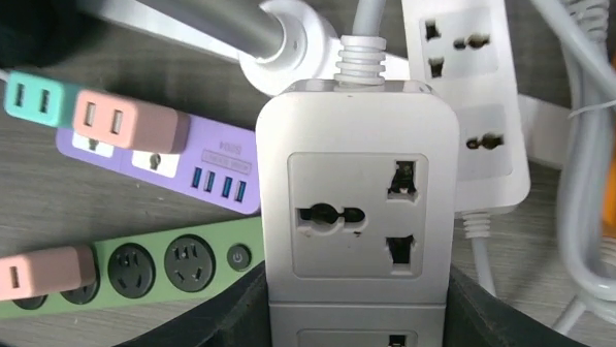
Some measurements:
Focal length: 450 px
Question: If you sort the teal plug at pixel x=37, y=99 and the pink plug at pixel x=130, y=123 by negative x ascending, which is at index 0, the pink plug at pixel x=130, y=123 or the teal plug at pixel x=37, y=99?
Answer: the pink plug

Question: Sweeping your eyes across this photo in one direction, from which side, right or left, should you start so that the white power strip at pixel x=357, y=211 is seen before the purple strip at pixel x=192, y=169?
Answer: right

Question: Trimming a strip off just one side edge, which side, right or left, would you crop to cut out the white power strip at pixel x=357, y=211 but keep the green strip at pixel x=171, y=267?
Answer: right

Question: Using the usual image convention with the origin at the top-left corner, which has a smaller row index: the green strip at pixel x=171, y=267 or the pink plug at pixel x=130, y=123?
Answer: the pink plug

Question: After turning this image a quarter turn clockwise, is the teal plug at pixel x=37, y=99 above or below the purple strip at pixel x=192, y=169?
Answer: above

Question: Would the teal plug at pixel x=37, y=99 need a longer hook than the white power strip at pixel x=357, y=211 to pull it in to the camera?
Answer: yes

